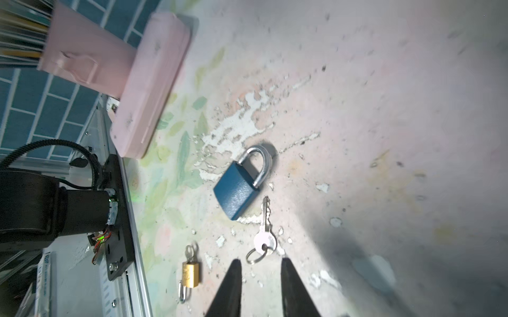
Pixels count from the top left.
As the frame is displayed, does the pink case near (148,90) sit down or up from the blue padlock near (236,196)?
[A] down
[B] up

B

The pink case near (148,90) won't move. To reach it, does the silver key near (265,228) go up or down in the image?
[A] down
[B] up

B

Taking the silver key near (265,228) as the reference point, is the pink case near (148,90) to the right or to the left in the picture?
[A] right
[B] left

B

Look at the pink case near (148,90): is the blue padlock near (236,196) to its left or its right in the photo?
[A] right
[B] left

A

